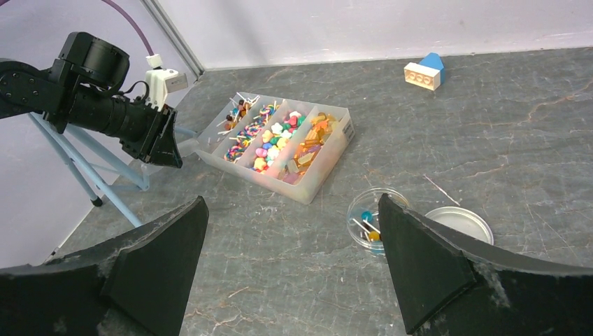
[request] Please determine whether the surface at (86, 201) is closer to the camera than the surface at (493, 197).
[reply] No.
[request] From where this photo was taken, how far away is the surface at (535, 47)? (in mm)
[reply] 534
[request] How far from the camera would you say the surface at (147, 254) is? (in mm)
[reply] 89
